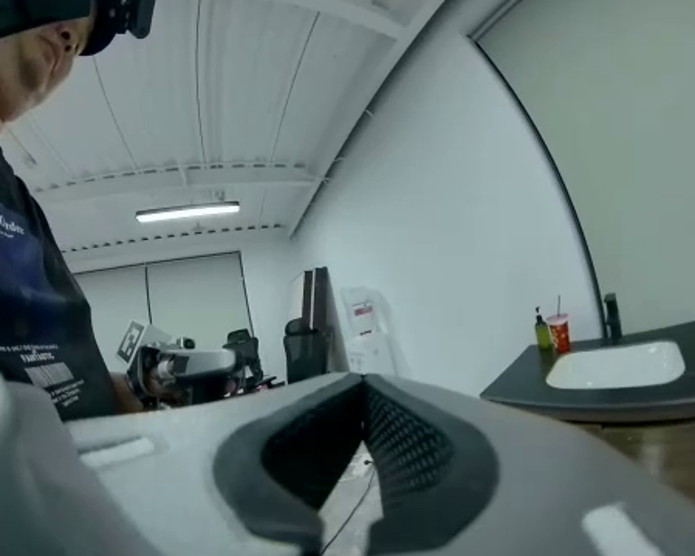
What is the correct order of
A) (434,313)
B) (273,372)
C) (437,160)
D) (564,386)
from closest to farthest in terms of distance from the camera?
(564,386)
(437,160)
(434,313)
(273,372)

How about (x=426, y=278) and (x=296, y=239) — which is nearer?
(x=426, y=278)

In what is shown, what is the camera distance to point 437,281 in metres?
1.445

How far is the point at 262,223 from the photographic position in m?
3.869

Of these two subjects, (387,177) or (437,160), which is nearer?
(437,160)

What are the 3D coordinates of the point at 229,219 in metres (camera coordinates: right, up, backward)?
(-1.848, 0.895, -3.400)

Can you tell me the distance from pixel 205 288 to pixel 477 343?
3.938m

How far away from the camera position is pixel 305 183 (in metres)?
2.575

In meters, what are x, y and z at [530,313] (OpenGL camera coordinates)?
(0.869, -0.185, -0.937)

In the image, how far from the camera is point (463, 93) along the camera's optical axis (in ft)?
3.185

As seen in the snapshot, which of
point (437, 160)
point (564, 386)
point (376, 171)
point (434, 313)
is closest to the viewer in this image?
point (564, 386)

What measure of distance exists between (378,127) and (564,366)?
1925 mm

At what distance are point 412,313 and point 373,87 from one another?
68.22 inches

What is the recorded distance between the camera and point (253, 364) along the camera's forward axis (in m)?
2.956

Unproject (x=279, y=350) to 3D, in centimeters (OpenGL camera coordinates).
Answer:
(-113.3, -121.3, -378.2)

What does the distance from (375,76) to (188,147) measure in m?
1.733

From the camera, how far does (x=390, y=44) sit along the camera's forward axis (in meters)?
1.077

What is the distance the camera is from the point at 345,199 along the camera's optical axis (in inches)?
90.63

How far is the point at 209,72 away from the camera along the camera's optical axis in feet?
3.681

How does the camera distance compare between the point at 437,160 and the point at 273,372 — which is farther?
the point at 273,372

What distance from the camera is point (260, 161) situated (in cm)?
225.8

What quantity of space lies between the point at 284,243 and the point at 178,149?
99.67 inches

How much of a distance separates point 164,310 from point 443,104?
4.457m
